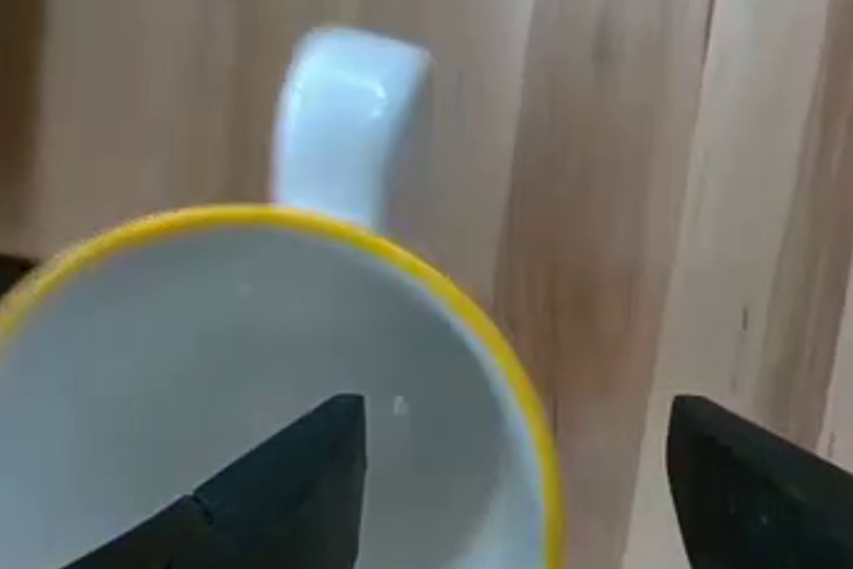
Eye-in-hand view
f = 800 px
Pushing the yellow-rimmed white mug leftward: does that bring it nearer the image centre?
no

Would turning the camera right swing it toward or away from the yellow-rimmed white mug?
away from

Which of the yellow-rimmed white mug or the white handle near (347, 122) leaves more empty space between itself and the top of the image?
the yellow-rimmed white mug

